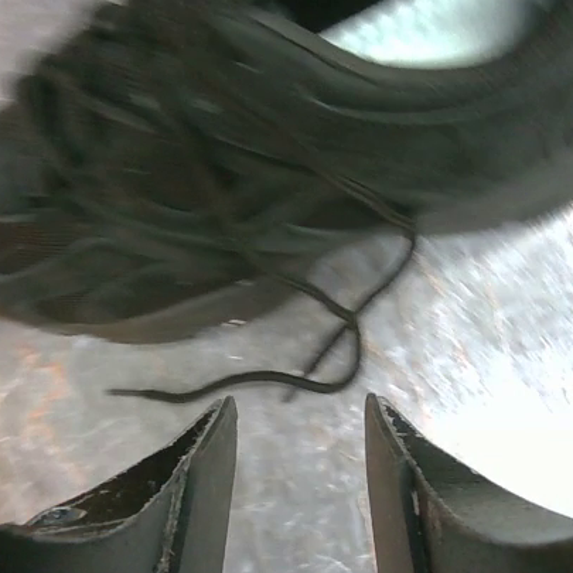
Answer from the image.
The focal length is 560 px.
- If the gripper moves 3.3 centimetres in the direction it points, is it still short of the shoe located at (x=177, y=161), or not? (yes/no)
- Yes
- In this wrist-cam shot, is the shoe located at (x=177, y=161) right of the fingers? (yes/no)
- No
